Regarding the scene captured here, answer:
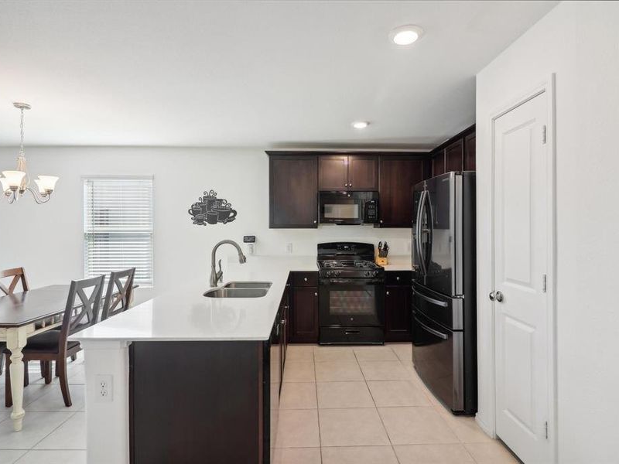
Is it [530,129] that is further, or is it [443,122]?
[443,122]

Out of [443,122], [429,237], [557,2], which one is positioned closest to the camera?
[557,2]

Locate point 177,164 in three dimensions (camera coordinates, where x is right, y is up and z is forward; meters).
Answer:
(-1.72, 0.89, 4.66)

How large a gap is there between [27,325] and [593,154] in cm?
343

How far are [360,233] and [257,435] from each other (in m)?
3.27

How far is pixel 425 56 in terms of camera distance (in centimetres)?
214

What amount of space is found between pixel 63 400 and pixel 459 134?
4.21 metres

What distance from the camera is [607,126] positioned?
133 centimetres

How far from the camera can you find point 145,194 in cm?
465

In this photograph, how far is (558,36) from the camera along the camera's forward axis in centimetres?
160

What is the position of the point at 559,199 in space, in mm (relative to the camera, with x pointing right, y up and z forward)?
(1192, 153, 1608)

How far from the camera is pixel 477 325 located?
94.0 inches

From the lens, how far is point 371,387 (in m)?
2.98

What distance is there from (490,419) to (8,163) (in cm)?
590

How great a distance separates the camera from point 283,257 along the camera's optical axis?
4633 millimetres

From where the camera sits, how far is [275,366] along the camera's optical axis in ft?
7.20

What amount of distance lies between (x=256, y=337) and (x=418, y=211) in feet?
6.29

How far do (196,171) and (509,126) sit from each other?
376 cm

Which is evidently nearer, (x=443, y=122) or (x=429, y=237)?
(x=429, y=237)

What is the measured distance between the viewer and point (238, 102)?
2985 millimetres

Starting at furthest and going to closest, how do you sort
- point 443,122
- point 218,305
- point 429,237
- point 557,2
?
point 443,122 → point 429,237 → point 218,305 → point 557,2

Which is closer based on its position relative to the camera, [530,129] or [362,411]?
[530,129]

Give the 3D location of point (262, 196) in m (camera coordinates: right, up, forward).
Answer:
(-0.61, 0.47, 4.66)
